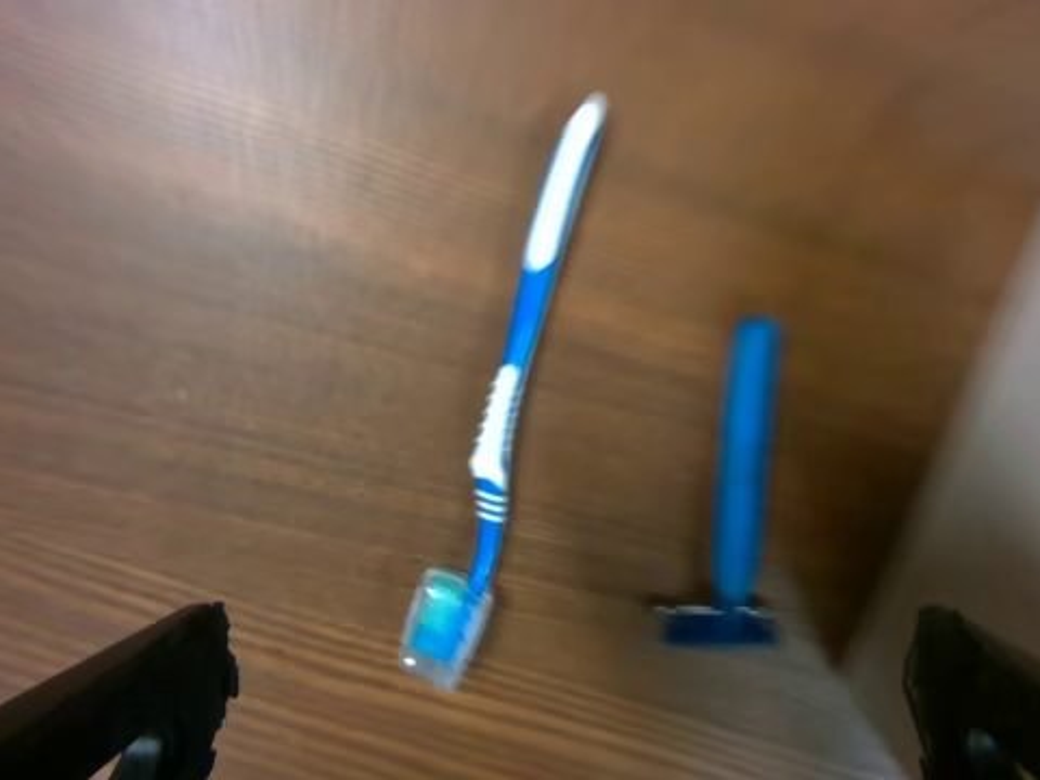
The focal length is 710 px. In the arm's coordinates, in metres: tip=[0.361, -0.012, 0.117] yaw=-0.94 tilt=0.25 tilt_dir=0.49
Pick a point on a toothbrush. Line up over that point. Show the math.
Toothbrush: at (453, 596)
Spot straight below the gripper: (555, 413)
Error right in the picture ≈ -0.032 m
Error up in the picture ≈ -0.059 m
Picture right, in the arm's axes = (cos(yaw), sin(yaw)) = (cos(-0.94), sin(-0.94)) = (0.590, -0.808)
Picture up, in the arm's axes = (-sin(yaw), cos(yaw)) = (0.808, 0.590)
Move = error right × picture right + error up × picture up = -0.032 × (0.590, -0.808) + (-0.059) × (0.808, 0.590) = (-0.067, -0.009) m
Target = tip + move = (0.361, -0.012) + (-0.067, -0.009) = (0.294, -0.021) m
Length of the move = √((-0.067)² + (-0.009)²) = 0.068 m
Lined up already (within 0.02 m)? 0.068 ≥ 0.02, so no
